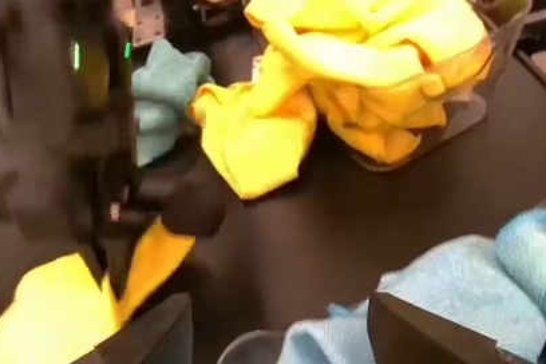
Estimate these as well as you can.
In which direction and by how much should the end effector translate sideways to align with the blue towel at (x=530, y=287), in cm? 11.2 cm to the right
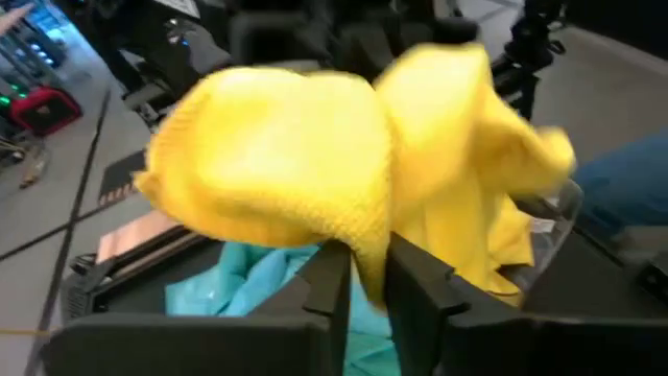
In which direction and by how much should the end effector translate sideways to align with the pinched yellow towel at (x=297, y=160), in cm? 2.3 cm to the left
